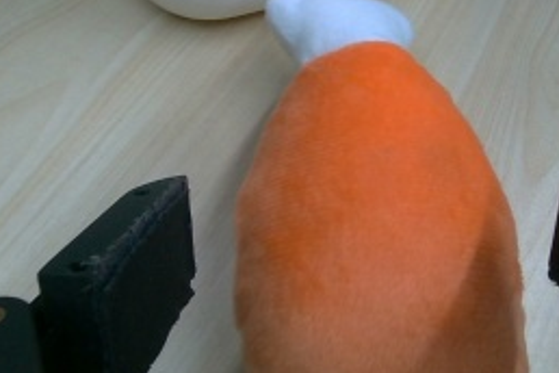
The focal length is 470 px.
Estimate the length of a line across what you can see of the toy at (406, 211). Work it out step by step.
Physical span ≈ 6.9 cm
Edges: (237, 211), (510, 211)
Span in pixels = 510 - 237 = 273 px
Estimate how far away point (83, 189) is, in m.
0.15
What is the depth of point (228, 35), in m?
0.19
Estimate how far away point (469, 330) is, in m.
0.10
